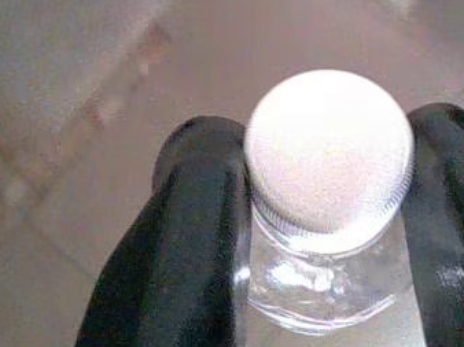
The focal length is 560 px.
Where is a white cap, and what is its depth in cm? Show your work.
Location: (330, 139)
Edge pixels: (328, 70), (328, 253)
Apparent size = 253 − 70 = 183 px
Physical size ≈ 2.9 cm
Depth = focal length × physical size ÷ apparent size = 560 × 2.9 ÷ 183 = 8.9 cm
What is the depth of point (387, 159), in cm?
8.6
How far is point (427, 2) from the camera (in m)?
0.65
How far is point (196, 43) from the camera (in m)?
0.70
